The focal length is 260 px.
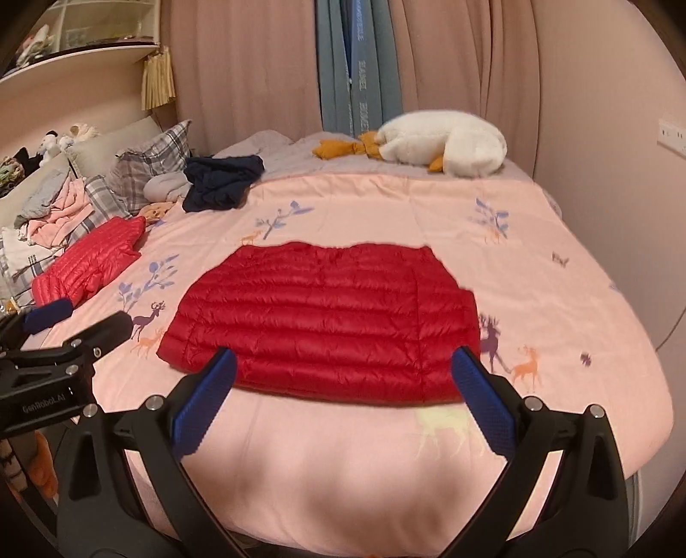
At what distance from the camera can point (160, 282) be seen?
1.712 feet

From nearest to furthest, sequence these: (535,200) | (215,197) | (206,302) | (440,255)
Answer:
(206,302) < (440,255) < (535,200) < (215,197)

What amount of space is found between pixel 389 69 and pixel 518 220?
107.1 cm

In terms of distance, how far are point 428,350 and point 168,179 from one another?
3.861 feet

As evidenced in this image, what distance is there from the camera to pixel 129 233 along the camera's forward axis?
2.079ft

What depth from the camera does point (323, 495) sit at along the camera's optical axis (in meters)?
0.20

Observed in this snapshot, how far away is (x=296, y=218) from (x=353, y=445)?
1.970 feet

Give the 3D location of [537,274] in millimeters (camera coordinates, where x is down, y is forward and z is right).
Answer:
(4, 441, 404)

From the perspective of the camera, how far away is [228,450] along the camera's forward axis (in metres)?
0.24

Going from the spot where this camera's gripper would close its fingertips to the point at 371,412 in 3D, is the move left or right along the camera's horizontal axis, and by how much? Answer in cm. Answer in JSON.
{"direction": "right", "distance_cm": 3.1}

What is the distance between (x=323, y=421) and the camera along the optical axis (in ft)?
0.89

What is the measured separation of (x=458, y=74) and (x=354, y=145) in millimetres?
767

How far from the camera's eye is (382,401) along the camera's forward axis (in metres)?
0.27

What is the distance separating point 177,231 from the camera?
2.407ft

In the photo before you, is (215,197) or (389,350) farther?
(215,197)

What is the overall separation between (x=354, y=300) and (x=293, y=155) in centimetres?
101.8

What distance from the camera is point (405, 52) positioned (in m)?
1.00

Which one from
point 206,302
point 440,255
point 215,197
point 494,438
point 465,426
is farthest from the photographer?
point 215,197

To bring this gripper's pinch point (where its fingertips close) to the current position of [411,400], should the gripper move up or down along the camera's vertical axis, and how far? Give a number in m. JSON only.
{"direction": "down", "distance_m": 0.105}

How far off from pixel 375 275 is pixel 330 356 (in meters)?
0.13

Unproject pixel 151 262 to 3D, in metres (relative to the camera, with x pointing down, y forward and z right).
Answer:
(-0.030, 0.603, -0.543)

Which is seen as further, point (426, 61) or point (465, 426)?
point (426, 61)

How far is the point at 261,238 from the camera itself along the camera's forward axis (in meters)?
0.64

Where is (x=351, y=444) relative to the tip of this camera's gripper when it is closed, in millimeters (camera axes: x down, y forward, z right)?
(153, 117, 8)

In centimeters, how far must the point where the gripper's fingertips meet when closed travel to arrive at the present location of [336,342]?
16.4

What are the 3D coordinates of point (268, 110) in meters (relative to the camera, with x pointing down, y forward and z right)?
(-0.978, 1.325, -0.455)

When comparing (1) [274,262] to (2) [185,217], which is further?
(2) [185,217]
